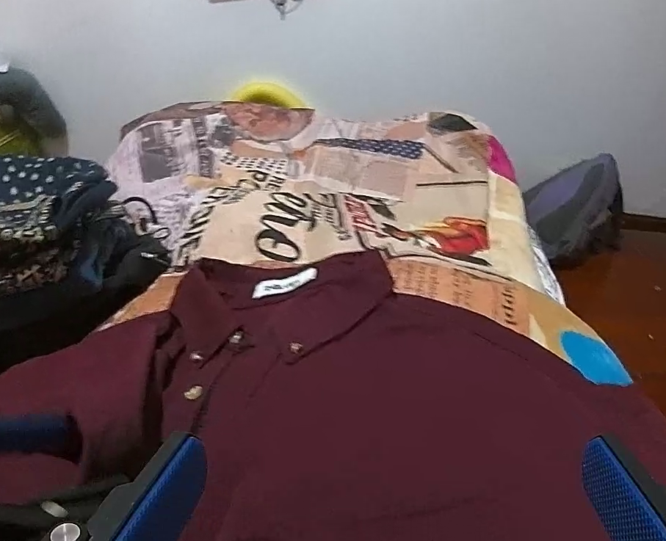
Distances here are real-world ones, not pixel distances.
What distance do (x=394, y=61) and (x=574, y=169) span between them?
0.72 meters

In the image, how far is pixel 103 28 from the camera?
1370 millimetres

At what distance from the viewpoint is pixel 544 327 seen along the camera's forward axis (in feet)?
1.24

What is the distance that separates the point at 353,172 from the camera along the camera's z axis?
78.1cm

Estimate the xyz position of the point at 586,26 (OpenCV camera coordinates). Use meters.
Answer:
(0.862, -0.909, 1.265)

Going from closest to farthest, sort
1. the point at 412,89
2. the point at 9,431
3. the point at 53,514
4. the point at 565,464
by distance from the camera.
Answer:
1. the point at 53,514
2. the point at 9,431
3. the point at 565,464
4. the point at 412,89

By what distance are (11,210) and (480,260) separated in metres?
0.61

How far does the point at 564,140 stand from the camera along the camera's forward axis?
5.004 ft

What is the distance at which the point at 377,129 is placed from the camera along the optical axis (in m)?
0.84

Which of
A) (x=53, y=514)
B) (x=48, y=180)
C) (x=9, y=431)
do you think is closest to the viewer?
(x=53, y=514)

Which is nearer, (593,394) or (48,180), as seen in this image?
(593,394)

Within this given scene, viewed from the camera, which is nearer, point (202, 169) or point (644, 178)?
point (202, 169)

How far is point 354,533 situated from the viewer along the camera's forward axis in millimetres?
187

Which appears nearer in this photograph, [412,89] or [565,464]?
[565,464]

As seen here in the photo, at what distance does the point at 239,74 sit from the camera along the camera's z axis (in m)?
1.49

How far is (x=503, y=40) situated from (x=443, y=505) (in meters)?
1.56

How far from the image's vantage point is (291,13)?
1.36m

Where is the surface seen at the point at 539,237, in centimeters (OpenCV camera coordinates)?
(67.8, -12.0, 139.0)

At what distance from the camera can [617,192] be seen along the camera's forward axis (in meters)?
1.36

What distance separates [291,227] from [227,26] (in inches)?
48.69

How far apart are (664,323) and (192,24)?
1875 millimetres

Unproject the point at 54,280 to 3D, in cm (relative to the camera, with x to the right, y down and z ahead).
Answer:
(-28.8, 0.3, 40.4)

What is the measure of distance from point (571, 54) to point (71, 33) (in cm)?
186.3
